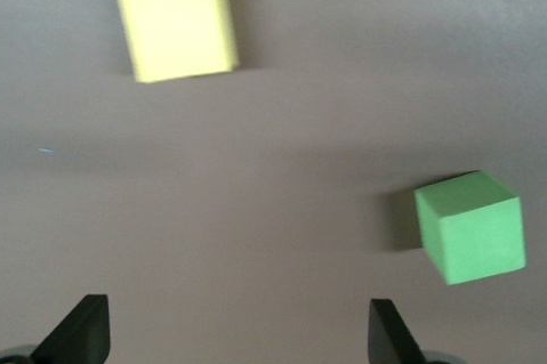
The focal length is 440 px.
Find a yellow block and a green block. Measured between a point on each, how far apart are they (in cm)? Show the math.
Yellow block: at (176, 16), depth ≈ 28.2 cm
Green block: at (471, 219), depth ≈ 32.0 cm
Gap in the image plane ≈ 24.7 cm
Depth gap = 32.0 - 28.2 = 3.8 cm
Straight-line distance = √(gap in the image plane² + depth gap²) = √(24.7² + 3.8²) = 25.0 cm
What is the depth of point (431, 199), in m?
0.354
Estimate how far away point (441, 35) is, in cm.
34.4
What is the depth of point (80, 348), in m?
0.128
